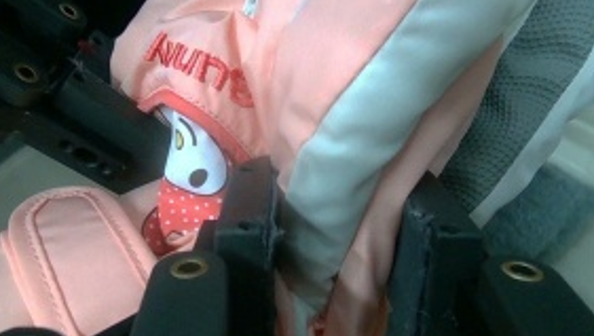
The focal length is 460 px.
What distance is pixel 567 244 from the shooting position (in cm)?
17.0

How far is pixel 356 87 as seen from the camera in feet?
0.224

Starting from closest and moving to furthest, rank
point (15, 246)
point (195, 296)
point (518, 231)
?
1. point (195, 296)
2. point (15, 246)
3. point (518, 231)

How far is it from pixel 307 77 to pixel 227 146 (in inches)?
0.94

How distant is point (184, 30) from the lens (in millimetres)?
91

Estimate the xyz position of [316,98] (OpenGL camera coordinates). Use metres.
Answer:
(0.003, 0.011, -0.072)

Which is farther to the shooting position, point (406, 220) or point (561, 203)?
point (561, 203)

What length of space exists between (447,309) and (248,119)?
49mm

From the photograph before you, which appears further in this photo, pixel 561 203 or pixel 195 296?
pixel 561 203

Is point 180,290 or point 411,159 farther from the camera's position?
point 411,159

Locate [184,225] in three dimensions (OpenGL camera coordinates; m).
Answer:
(-0.021, -0.011, -0.086)

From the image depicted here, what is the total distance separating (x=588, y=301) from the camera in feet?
0.521

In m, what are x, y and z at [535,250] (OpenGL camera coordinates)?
(0.082, -0.028, -0.159)

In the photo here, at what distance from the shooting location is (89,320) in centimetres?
7.2

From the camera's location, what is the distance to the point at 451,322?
0.253ft

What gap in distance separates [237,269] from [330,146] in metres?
0.024

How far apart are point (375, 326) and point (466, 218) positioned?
0.096ft

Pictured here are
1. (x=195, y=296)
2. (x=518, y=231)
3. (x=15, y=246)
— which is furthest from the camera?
(x=518, y=231)

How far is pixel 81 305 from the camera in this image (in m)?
0.073

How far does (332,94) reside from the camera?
0.070m

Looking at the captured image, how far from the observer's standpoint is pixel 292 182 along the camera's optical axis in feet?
0.258

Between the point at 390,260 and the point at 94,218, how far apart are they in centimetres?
5.7
